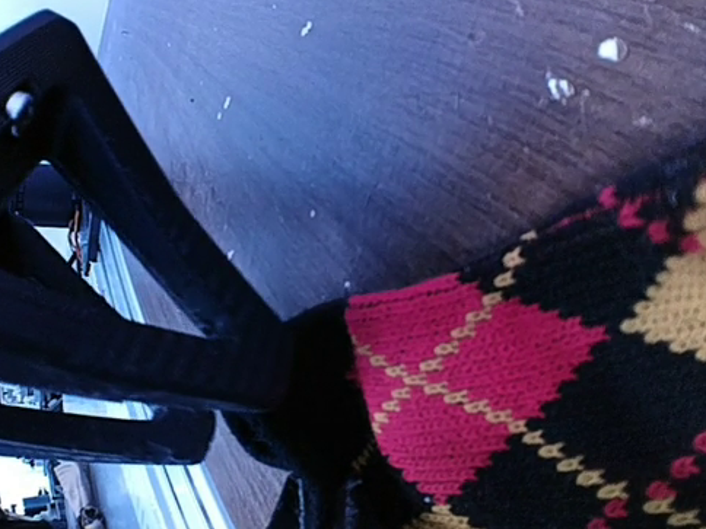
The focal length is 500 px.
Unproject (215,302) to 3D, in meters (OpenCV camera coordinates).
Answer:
(-0.023, 0.006, 0.081)

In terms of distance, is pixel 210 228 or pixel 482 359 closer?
pixel 482 359

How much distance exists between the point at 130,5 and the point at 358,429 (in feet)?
1.285

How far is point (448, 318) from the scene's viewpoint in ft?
0.227

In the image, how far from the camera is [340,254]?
0.104 meters

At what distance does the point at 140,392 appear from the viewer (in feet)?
0.211

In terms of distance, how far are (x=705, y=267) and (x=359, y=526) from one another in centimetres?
6.2

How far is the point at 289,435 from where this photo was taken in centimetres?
8.7

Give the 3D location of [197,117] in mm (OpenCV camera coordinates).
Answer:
(-60, -57, 180)

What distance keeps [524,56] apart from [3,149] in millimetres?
83

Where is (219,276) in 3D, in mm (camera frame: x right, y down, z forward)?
(-23, 2, 83)

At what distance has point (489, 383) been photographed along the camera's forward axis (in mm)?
64

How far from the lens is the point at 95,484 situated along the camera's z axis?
0.433 metres

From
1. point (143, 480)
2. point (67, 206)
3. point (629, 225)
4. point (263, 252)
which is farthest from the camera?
point (67, 206)

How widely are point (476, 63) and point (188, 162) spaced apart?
5.61 inches

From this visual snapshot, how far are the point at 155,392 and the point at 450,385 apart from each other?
4.2cm

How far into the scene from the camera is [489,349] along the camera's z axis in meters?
0.064

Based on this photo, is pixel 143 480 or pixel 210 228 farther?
pixel 143 480

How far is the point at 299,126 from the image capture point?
11.8cm

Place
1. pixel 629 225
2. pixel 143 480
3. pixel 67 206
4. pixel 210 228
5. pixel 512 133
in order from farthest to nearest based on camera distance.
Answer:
pixel 67 206 > pixel 143 480 > pixel 210 228 > pixel 512 133 > pixel 629 225

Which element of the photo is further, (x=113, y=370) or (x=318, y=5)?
(x=318, y=5)

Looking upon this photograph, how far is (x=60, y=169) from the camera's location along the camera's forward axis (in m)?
0.082

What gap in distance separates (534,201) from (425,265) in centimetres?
2.4
